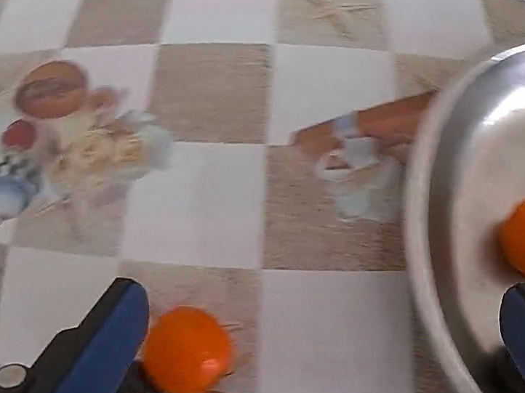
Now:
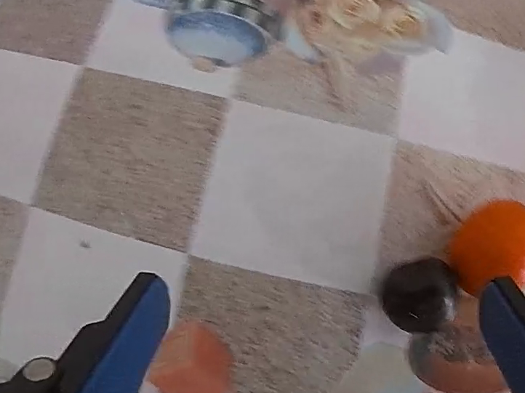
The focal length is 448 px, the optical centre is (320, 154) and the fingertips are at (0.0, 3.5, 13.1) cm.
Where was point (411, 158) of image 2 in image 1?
[134, 275]
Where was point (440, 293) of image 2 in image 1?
out of view
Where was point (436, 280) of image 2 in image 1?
[130, 381]
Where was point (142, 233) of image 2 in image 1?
out of view
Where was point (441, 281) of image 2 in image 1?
[136, 384]
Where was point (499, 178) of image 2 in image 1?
[219, 279]
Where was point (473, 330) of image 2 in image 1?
out of view
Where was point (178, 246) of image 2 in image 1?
out of view
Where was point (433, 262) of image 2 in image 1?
[129, 366]
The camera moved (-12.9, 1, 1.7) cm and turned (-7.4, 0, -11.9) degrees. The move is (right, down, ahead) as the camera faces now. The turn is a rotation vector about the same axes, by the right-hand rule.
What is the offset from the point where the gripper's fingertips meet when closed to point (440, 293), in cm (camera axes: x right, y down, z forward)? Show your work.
In image 1: out of view, so can't triangulate
Depth: about 13.9 cm
Right of the camera: about 4.0 cm
Down from the camera: about 4.6 cm
From the fingertips = (right, down, depth) - fingertips = (4.0, 4.6, 13.9) - (0.0, 3.5, 13.1) = (4.0, 1.1, 0.8) cm
If I closed now, would that point be between the fingertips? maybe
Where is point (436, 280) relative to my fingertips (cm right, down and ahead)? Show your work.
In image 1: (130, 381)
Lens distortion: too large to triangulate
Depth: about 14.0 cm
Right of the camera: about 3.8 cm
Down from the camera: about 4.2 cm
From the fingertips = (right, down, depth) - fingertips = (3.8, 4.2, 14.0) - (0.0, 3.5, 13.1) = (3.8, 0.7, 0.9) cm
If I closed now, would that point be between the fingertips? maybe
